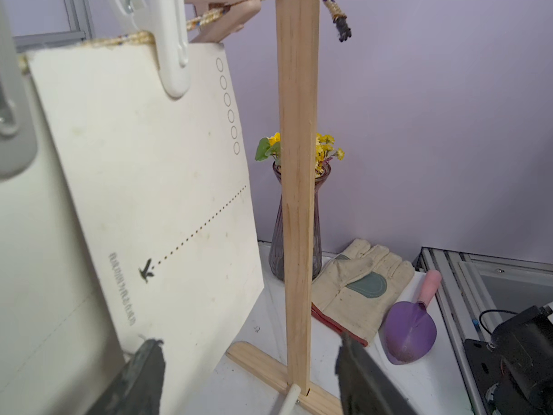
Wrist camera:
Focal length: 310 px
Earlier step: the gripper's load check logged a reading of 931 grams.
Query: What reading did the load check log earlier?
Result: The load check logged 931 grams.
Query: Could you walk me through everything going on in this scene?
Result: Cream-coloured cards hang from a cord by pale clips on the left, next to an upright wooden post on a wooden base. Behind the post are a vase of yellow flowers, a pair of work gloves and a purple scoop with a pink handle on a white surface. A pale lilac wall fills the background, with metal framing and a black device at the right.
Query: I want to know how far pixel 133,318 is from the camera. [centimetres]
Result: 11.3 centimetres
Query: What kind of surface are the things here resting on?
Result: A white tabletop
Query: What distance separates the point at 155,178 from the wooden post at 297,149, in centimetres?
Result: 15.2 centimetres
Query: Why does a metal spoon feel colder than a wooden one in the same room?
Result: Metal conducts heat away from your hand faster than wood does, so it feels colder.
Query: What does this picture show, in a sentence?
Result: It shows a gripper's view of cards clipped to a cord beside a wooden post, with flowers in a vase, work gloves and a purple scoop behind.
